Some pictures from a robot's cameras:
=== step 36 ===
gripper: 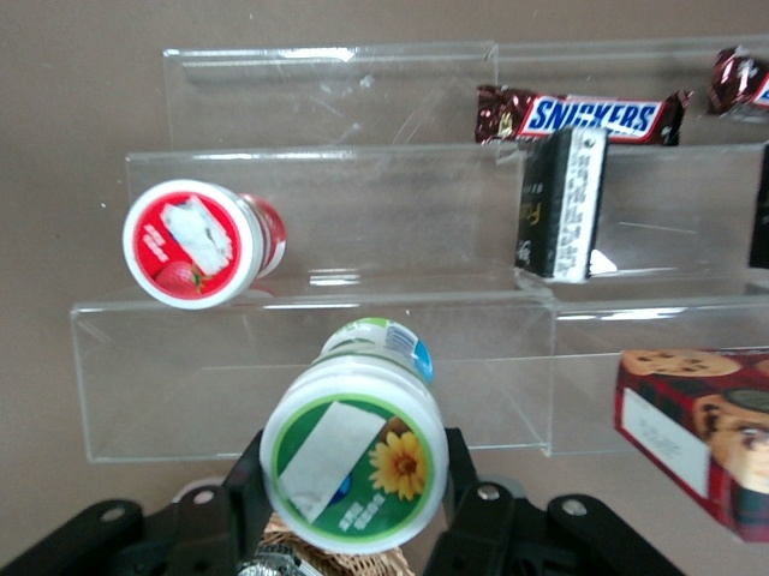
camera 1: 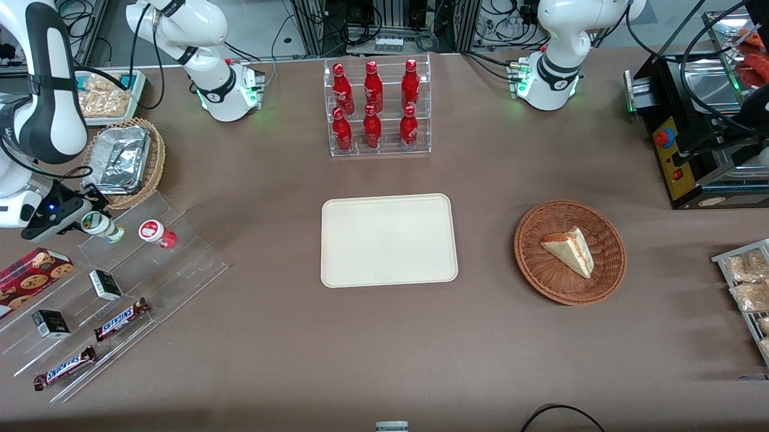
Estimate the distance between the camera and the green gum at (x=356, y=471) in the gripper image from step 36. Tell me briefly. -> Around 12.8 cm.
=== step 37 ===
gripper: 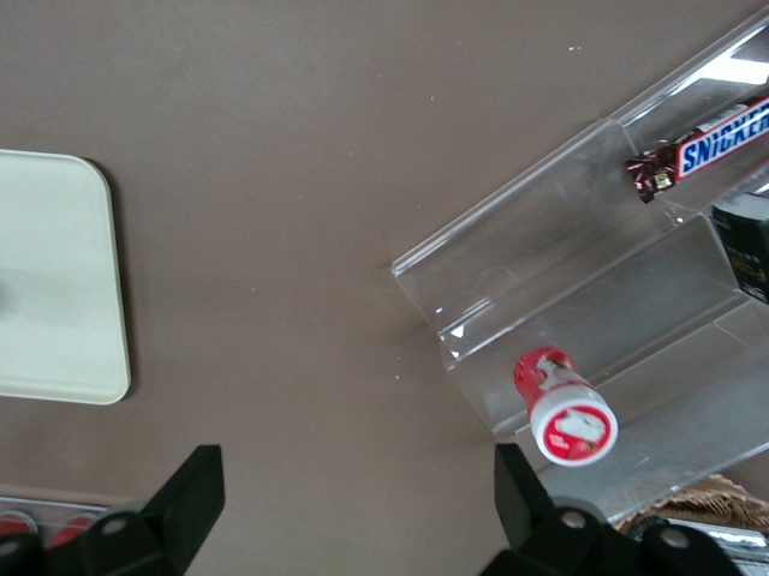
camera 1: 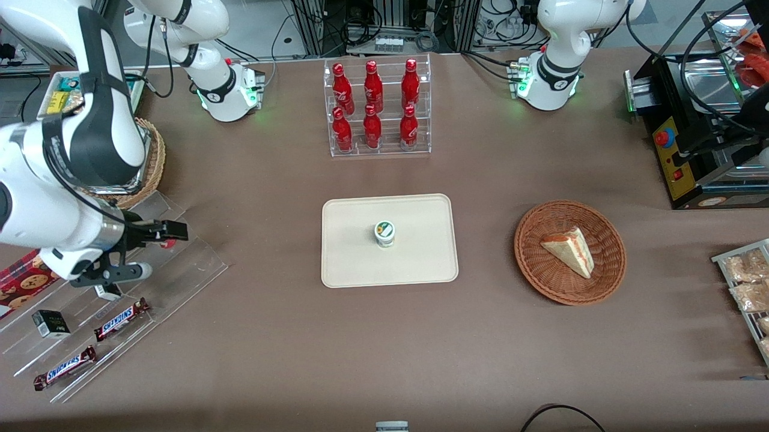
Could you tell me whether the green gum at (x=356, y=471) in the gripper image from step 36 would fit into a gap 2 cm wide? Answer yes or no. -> no
